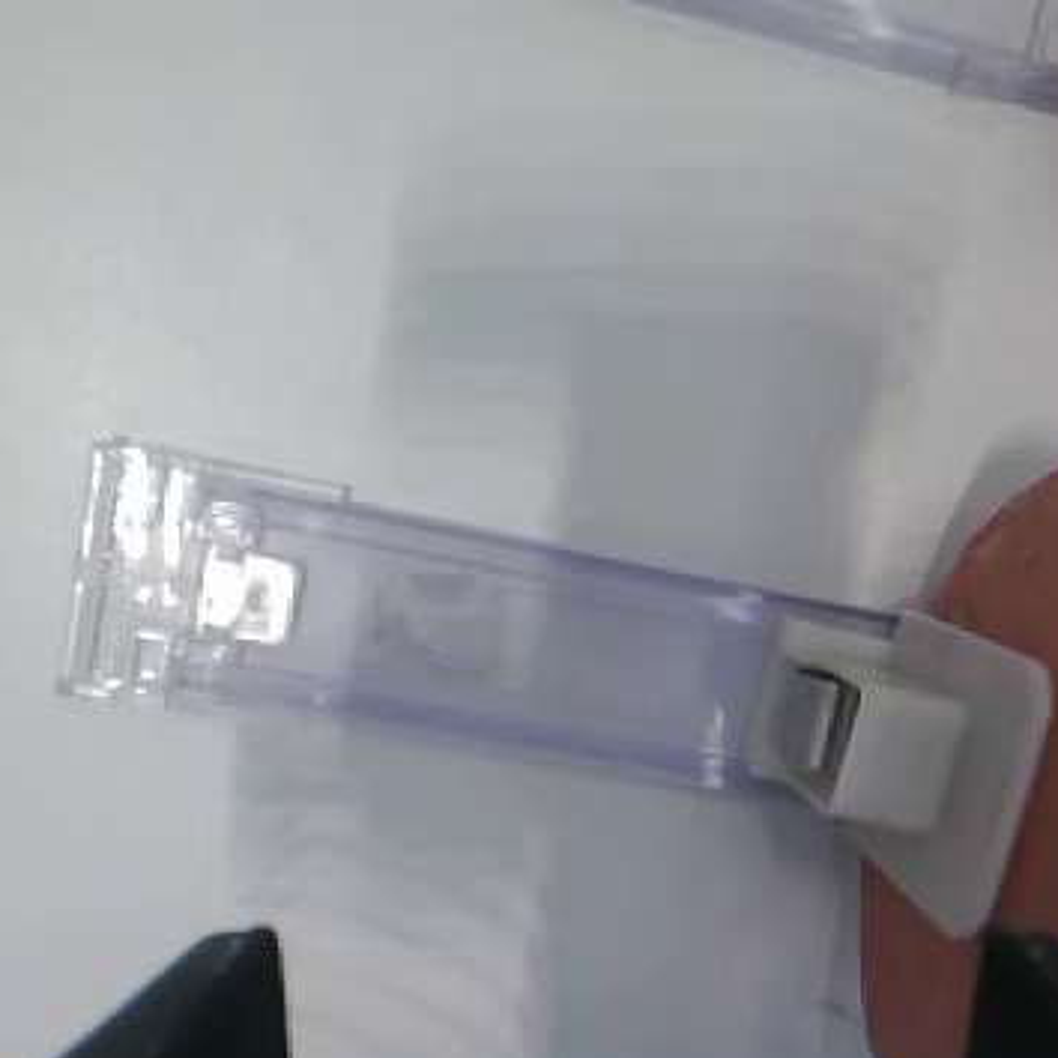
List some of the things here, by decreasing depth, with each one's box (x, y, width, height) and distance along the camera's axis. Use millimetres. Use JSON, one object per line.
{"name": "clear plastic rail", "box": [63, 442, 831, 347], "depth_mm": 224}
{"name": "white plastic slider block", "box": [753, 613, 299, 325], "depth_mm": 201}

